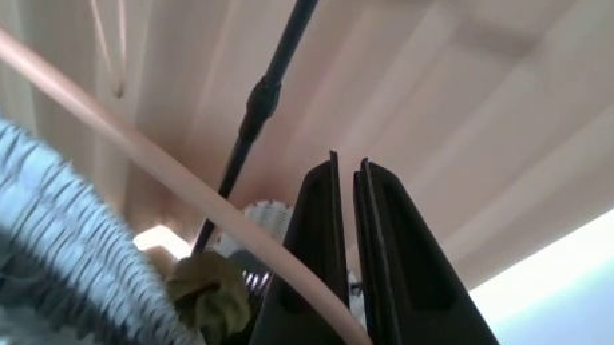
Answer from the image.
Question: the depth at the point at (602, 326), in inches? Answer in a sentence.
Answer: From the viewpoint of this photo, the point at (602, 326) is 32.1 in away.

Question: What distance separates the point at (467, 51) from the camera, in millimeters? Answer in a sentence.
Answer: The point at (467, 51) is at a depth of 676 mm.

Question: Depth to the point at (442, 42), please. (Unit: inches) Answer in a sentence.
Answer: The distance between the lens and the point at (442, 42) is 26.3 in.

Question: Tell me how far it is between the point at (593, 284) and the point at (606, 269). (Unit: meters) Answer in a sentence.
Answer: Measured in 3D, the distance from the point at (593, 284) to the point at (606, 269) is 0.041 m.

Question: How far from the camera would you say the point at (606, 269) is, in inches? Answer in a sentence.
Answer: The camera is separated from the point at (606, 269) by 33.0 in.

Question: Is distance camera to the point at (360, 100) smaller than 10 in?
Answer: No.

